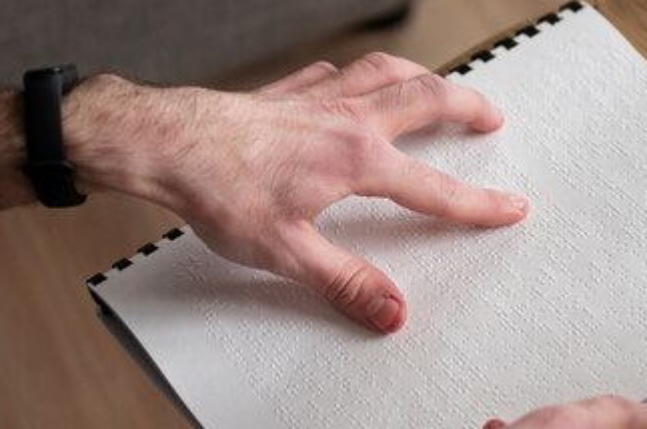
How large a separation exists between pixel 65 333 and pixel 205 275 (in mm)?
747

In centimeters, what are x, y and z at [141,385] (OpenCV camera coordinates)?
(-18, 17, 168)

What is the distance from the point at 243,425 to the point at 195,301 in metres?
0.10

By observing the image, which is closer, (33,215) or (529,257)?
(529,257)

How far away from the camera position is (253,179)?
100cm

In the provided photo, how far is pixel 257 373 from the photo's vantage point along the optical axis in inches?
37.2

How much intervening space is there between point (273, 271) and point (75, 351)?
761 mm

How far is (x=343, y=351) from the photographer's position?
95 cm

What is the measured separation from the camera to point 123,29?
1.78 m

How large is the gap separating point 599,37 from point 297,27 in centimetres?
81

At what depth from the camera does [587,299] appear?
3.10ft

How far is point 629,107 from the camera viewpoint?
104 centimetres

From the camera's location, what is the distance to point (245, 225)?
0.98 m

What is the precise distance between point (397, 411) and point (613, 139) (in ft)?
0.78

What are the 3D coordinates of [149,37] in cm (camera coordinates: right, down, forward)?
(-19, -19, 180)

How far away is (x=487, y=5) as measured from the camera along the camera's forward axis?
1.95m

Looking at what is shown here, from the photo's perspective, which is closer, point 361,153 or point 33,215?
point 361,153

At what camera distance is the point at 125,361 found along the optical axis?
1.69 meters

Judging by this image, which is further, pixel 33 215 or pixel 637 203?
pixel 33 215

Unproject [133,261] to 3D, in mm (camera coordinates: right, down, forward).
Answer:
(-116, 29, 1024)

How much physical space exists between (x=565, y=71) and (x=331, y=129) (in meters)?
0.16
